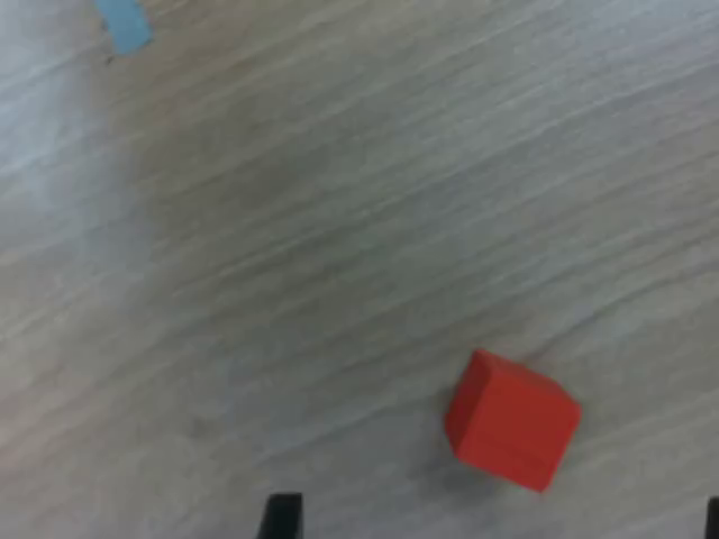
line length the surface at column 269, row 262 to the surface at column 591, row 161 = 10cm
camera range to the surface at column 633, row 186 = 20cm
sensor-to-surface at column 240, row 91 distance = 19cm
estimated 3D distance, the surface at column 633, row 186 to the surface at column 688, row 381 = 6cm
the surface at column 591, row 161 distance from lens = 20cm
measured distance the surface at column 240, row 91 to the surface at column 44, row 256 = 7cm
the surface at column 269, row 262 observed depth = 20cm
